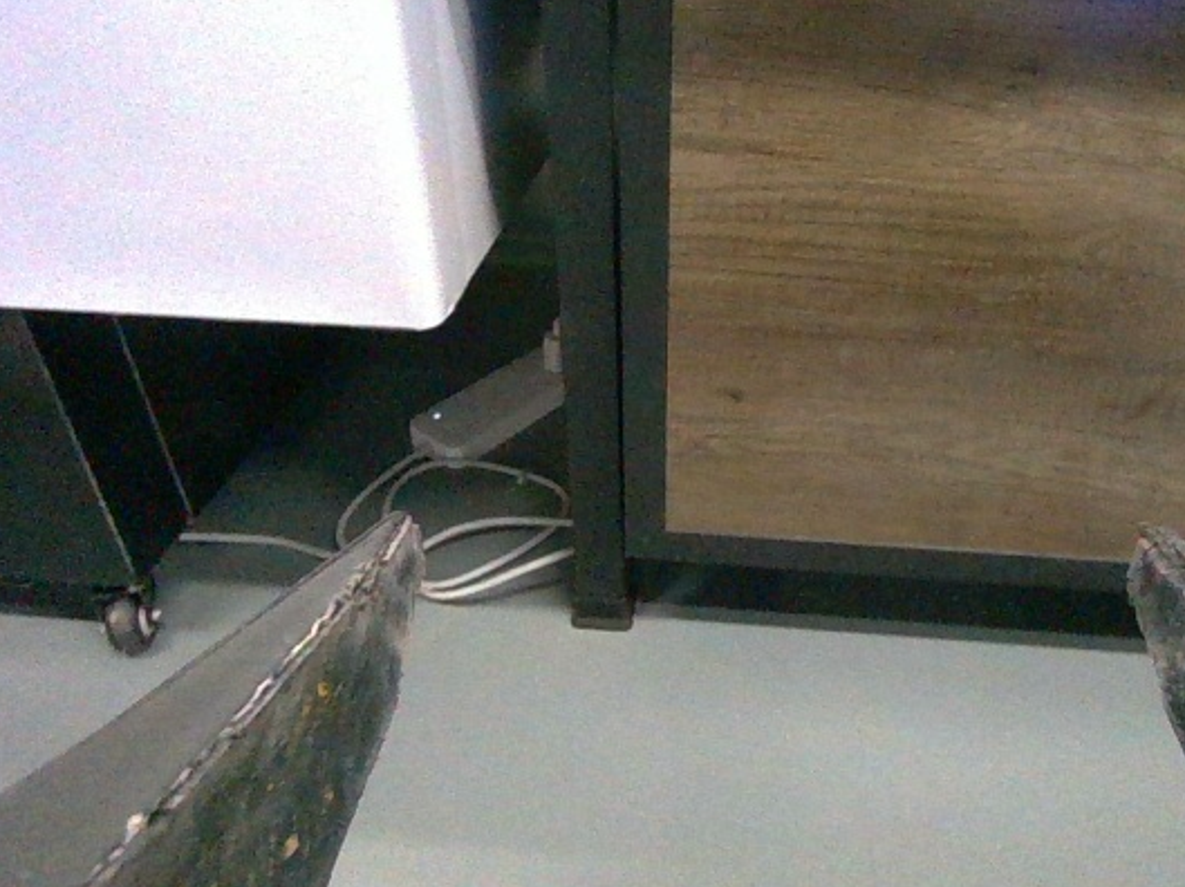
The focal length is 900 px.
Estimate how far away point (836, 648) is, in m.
0.714
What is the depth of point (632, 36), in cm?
46.2
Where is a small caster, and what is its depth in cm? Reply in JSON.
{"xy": [131, 621], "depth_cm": 72.6}
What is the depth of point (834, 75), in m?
0.465
